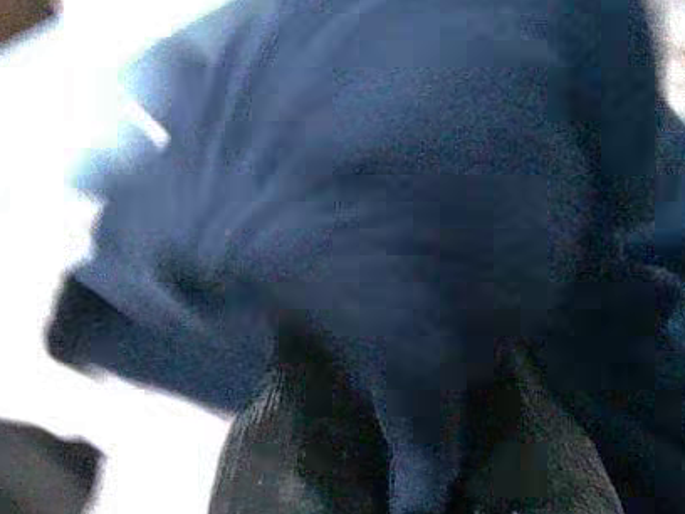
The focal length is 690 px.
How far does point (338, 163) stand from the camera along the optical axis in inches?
2.35

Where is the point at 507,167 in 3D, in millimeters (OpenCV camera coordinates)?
(14, -8, 58)

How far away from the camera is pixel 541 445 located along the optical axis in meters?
0.06

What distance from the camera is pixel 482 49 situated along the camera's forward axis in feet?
0.20

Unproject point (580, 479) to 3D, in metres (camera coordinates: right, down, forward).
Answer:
(0.021, 0.019, 0.059)

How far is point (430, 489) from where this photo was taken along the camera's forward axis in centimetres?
6.0

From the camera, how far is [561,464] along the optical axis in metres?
0.06

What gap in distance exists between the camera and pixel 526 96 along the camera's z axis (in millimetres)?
60

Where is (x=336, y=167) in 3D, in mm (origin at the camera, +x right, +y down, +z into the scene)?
(-1, -8, 60)

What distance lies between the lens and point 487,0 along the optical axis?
0.209 feet

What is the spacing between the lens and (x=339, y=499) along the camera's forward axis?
57 mm

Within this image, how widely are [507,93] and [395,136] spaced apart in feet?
0.04

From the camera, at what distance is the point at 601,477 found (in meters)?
0.06
